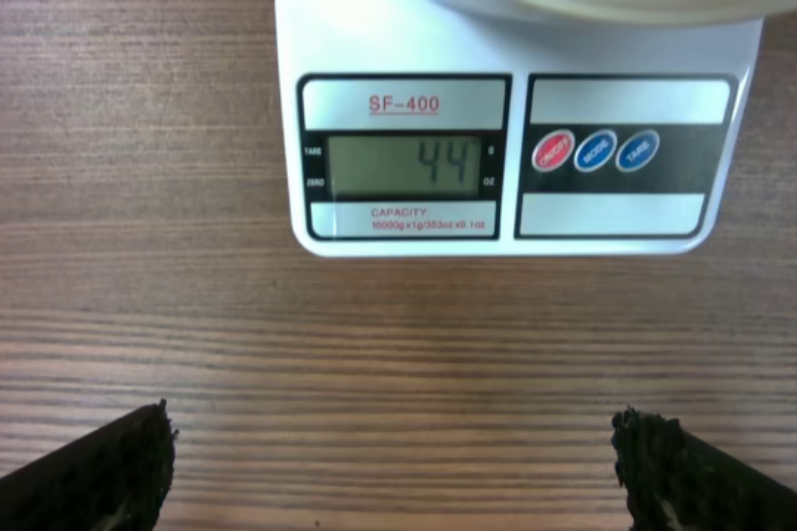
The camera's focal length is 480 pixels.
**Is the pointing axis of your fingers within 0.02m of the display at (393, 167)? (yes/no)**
No

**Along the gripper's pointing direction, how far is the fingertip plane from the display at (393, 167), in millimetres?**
Approx. 89mm

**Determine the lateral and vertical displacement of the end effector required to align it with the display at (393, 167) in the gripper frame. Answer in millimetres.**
4mm to the left, then 31mm up

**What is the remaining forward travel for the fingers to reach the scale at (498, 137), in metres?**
Approx. 0.090m

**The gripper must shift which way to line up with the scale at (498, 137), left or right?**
Right

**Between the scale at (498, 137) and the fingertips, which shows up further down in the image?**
The fingertips

